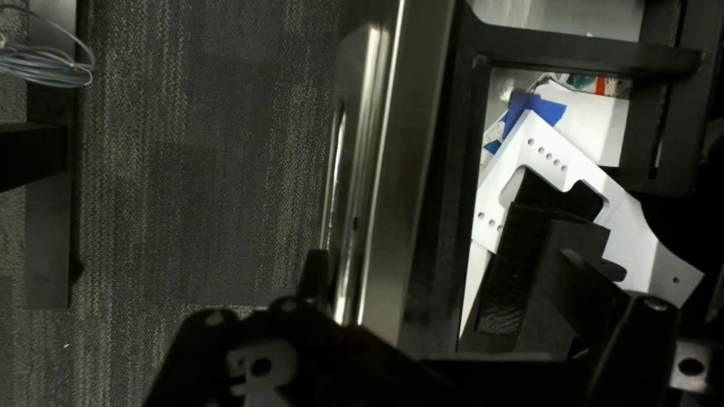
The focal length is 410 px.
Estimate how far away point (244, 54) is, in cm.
81.7
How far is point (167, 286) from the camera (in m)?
0.884
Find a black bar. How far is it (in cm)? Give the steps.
Position in the image: (34, 142)
Edge pixels: (33, 123), (33, 181)
Size in the image = 181 - 123 = 58 px
Actual size: about 8.8 cm
Distance = focal length * actual size / size in the image = 410 * 8.8 / 58 = 62.2 cm
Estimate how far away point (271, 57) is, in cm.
83.0
